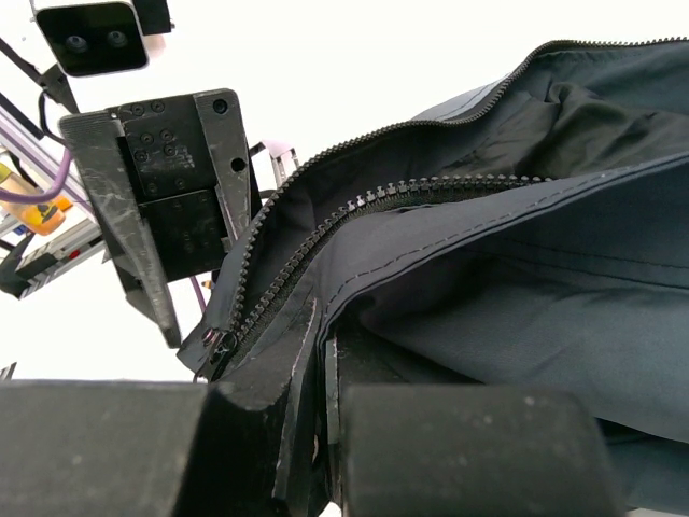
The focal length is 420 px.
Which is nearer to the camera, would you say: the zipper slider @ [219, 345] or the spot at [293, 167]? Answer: The zipper slider @ [219, 345].
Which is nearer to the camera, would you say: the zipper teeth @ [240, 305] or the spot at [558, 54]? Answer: The zipper teeth @ [240, 305].
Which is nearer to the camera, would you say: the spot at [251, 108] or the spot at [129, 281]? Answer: The spot at [129, 281].
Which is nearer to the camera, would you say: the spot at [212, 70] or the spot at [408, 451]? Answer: The spot at [408, 451].
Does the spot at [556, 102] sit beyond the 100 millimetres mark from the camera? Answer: Yes.
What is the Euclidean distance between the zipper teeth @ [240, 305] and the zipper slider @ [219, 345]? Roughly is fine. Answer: 18 millimetres.
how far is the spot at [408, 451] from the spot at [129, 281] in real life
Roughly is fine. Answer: 238 millimetres.
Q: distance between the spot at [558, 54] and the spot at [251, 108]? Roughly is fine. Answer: 540 millimetres.
